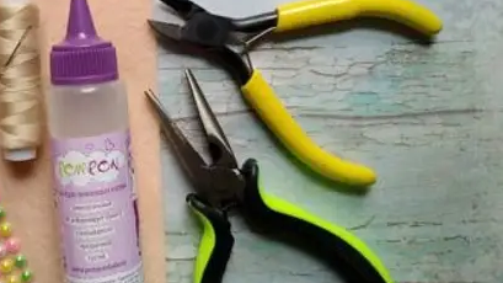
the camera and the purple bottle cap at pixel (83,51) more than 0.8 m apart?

No.

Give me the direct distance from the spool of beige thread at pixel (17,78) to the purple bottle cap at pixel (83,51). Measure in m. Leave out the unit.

0.031

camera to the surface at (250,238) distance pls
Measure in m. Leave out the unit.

0.607

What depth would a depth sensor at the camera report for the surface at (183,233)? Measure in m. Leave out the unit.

0.609

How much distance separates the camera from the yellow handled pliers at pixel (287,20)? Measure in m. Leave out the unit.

0.589

